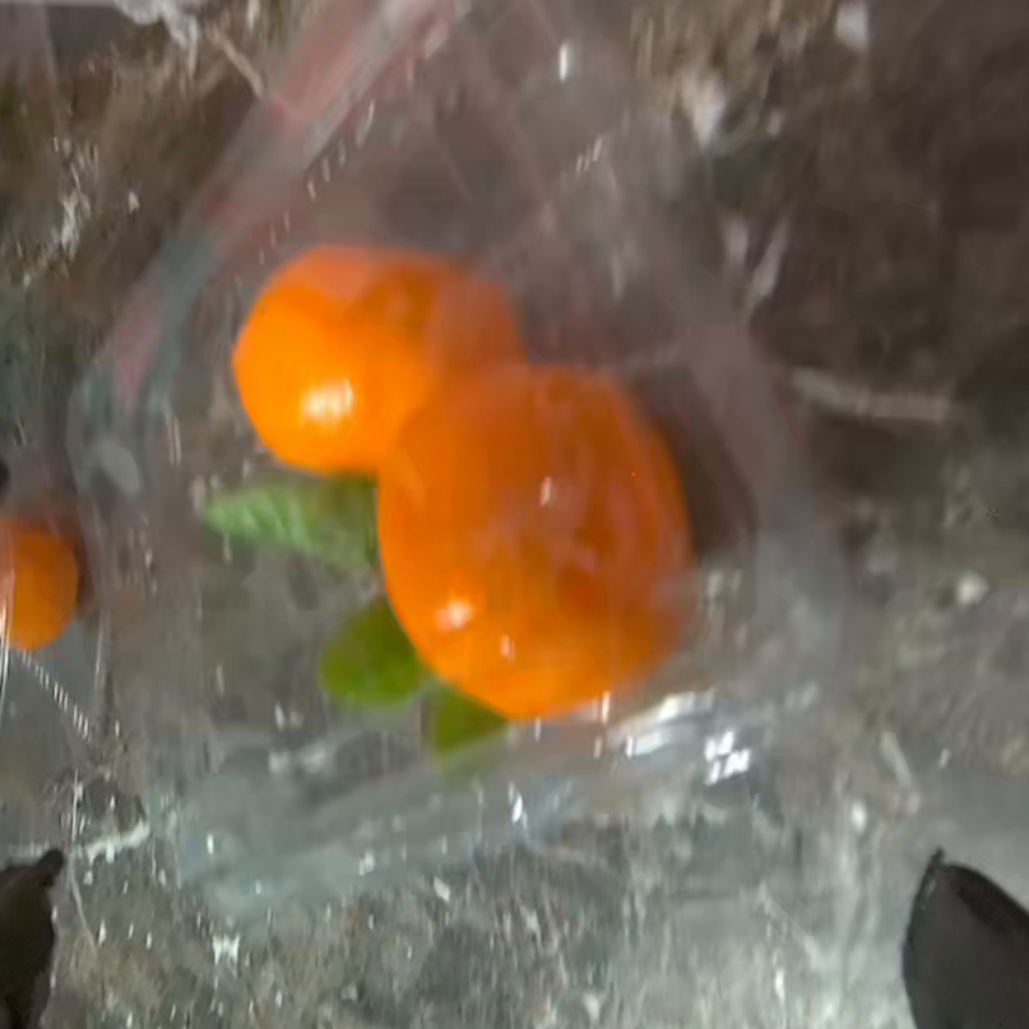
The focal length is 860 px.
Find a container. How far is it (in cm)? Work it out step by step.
Position in the image: (457, 131)
Edge pixels: (289, 58), (528, 831)
Apparent span = √((528 − 289)² + (831 − 58)²) = 809 px
Real span ≈ 23.0 cm
Depth = focal length × real span / apparent span = 860 × 23.0 / 809 = 24.4 cm
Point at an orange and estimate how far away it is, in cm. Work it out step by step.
Position in the image: (364, 323)
Edge pixels: (254, 426), (458, 267)
Apparent span = √((458 − 254)² + (426 − 267)²) = 259 px
Real span ≈ 5.5 cm
Depth = focal length × real span / apparent span = 860 × 5.5 / 259 = 18.3 cm
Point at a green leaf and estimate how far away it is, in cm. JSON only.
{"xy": [304, 514], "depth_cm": 27.6}
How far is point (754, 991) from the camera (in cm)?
17.2
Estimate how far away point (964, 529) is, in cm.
14.7
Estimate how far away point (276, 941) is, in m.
0.286
